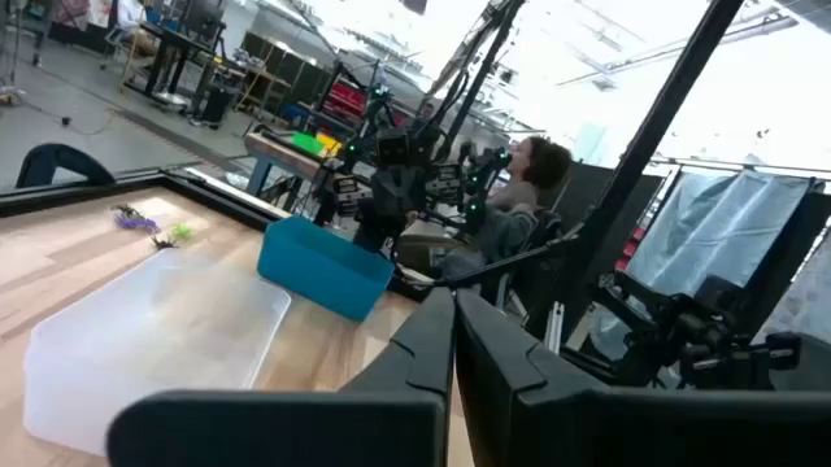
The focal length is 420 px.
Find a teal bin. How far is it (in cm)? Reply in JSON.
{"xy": [321, 266], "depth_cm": 57.0}
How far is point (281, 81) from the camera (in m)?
4.844
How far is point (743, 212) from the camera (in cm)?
228.9
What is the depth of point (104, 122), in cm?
364.6
